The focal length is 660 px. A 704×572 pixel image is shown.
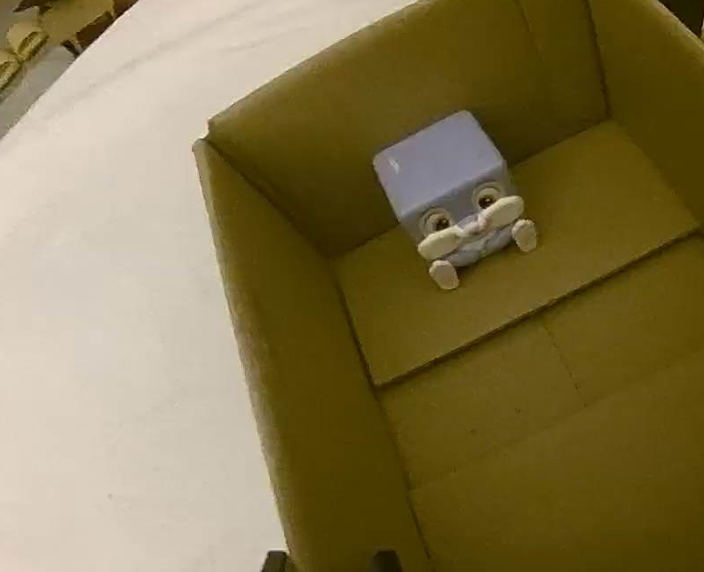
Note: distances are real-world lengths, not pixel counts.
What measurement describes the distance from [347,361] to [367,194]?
0.210 feet

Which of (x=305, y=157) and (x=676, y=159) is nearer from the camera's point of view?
(x=676, y=159)

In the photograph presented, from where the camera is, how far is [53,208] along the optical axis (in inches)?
15.73

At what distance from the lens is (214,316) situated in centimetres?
29.8

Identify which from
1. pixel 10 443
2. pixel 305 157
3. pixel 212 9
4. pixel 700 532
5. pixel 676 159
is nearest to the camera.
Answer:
pixel 700 532

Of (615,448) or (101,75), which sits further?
(101,75)

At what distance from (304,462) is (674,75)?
0.15 metres

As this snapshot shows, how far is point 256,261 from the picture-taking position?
19.1 centimetres

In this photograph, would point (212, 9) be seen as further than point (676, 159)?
Yes

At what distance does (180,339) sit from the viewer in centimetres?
30.2

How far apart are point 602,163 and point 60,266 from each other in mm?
299

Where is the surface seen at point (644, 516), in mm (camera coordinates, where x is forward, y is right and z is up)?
(177, 89, -66)

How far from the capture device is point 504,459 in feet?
0.67

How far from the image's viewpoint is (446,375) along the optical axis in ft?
0.74

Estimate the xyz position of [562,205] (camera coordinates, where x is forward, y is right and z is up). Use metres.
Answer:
(0.233, 0.076, 0.031)

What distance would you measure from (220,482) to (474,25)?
0.651ft

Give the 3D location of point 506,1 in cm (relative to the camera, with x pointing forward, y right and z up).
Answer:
(20.0, 5.0, 9.5)

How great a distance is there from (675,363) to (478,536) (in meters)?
0.08

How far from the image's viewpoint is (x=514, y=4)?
0.20 meters

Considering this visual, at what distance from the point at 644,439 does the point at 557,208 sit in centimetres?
8.9

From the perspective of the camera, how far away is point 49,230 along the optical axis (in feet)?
1.28

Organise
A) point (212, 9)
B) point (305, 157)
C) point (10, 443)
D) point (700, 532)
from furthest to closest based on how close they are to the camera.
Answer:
point (212, 9) → point (10, 443) → point (305, 157) → point (700, 532)

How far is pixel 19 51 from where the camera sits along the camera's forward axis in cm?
145.4
